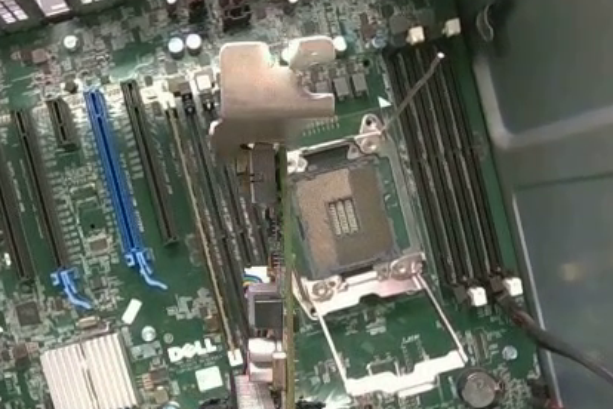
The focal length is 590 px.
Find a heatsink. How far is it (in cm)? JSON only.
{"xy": [88, 377], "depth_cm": 31.5}
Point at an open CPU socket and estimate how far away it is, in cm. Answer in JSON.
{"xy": [347, 203], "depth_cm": 32.3}
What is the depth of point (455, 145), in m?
0.323
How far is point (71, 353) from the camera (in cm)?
31.4
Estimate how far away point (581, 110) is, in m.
0.251
